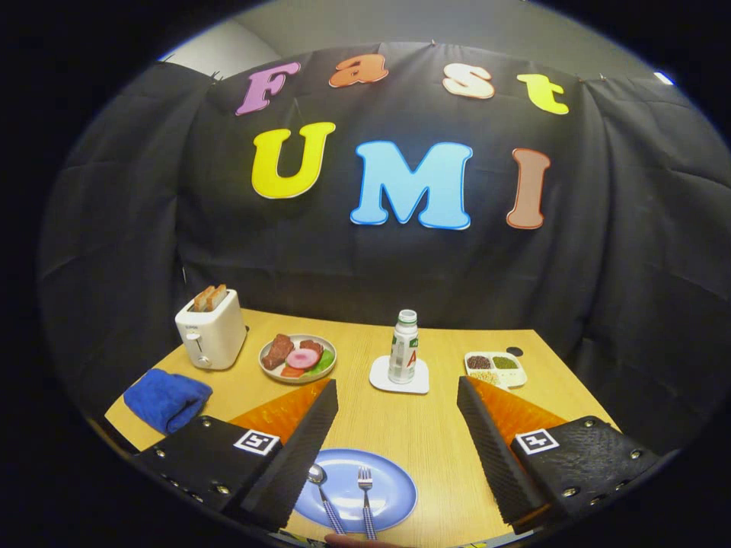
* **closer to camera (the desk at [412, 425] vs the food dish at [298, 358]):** the desk
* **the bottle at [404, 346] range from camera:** 47 cm
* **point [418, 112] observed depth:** 56 cm
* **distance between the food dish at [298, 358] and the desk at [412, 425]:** 31 cm
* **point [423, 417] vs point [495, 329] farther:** point [495, 329]
